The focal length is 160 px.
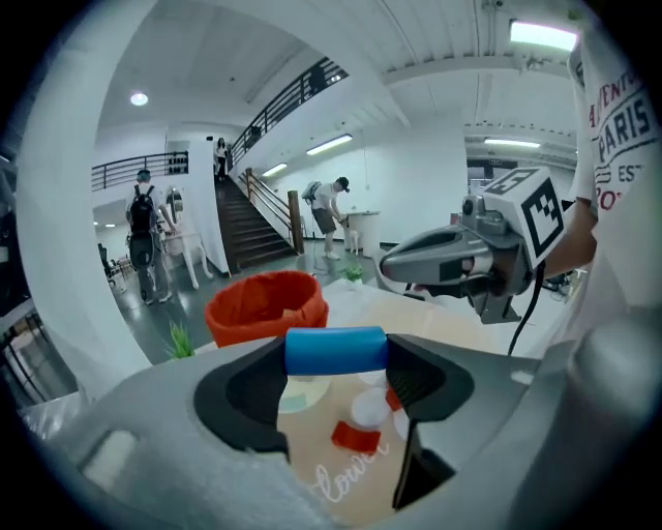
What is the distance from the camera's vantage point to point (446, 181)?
2222mm

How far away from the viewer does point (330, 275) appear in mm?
2073

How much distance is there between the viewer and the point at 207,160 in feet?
5.698

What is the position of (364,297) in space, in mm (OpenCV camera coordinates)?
(112, 132, 544)

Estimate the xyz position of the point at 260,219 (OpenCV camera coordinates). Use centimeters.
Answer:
(-179.6, -100.9, 357.0)

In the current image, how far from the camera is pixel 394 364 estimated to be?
0.074 meters

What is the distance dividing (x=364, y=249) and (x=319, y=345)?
267.1 cm

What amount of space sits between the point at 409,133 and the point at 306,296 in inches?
137.41

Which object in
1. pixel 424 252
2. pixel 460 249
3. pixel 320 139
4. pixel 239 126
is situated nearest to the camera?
pixel 460 249

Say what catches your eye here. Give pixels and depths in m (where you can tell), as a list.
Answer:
- mezzanine balustrade [134, 164]
- dark staircase [253, 223]: 3.372 m

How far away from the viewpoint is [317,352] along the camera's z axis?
0.074 metres

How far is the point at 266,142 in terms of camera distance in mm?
3041

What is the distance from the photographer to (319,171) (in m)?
3.769

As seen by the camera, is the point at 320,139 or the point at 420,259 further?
the point at 320,139

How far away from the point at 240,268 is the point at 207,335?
4.984 feet

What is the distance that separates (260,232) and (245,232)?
321 millimetres

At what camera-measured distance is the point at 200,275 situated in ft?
7.379

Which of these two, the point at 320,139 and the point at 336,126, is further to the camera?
the point at 320,139
